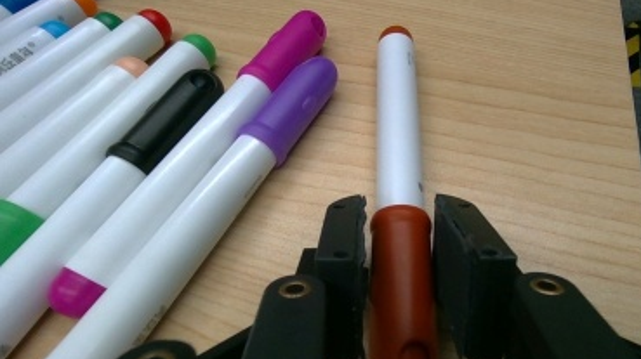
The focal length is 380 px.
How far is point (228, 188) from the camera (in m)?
0.113
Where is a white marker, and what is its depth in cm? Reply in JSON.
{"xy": [92, 267], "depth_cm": 9.8}
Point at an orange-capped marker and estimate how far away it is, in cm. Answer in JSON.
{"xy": [402, 330], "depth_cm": 7.7}
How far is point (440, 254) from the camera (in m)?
0.088
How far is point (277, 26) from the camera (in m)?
0.178
